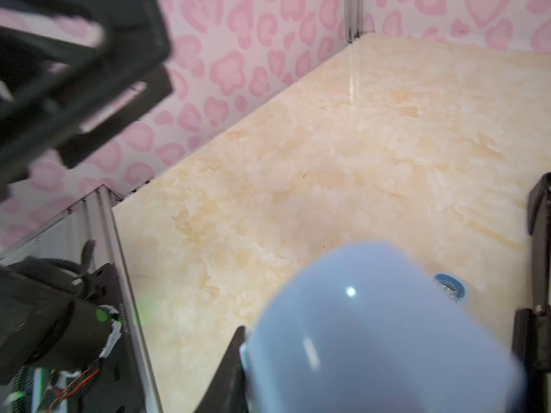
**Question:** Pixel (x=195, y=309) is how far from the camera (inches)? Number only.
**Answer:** 10.9

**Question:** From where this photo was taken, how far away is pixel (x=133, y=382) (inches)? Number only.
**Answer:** 9.3

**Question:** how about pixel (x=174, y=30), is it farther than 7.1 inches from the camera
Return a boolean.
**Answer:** True

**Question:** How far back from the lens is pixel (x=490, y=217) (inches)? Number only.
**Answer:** 9.6

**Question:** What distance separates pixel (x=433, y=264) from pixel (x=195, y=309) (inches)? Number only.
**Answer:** 10.5

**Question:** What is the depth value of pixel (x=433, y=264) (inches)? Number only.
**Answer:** 9.2

